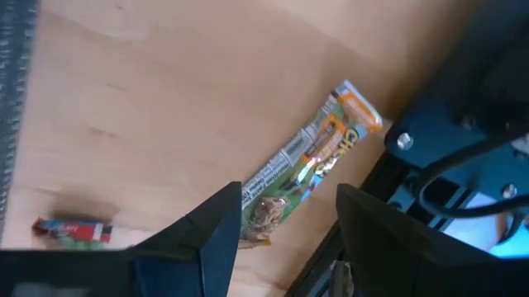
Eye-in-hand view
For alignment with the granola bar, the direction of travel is right.
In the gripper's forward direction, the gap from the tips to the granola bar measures 5.5 cm.
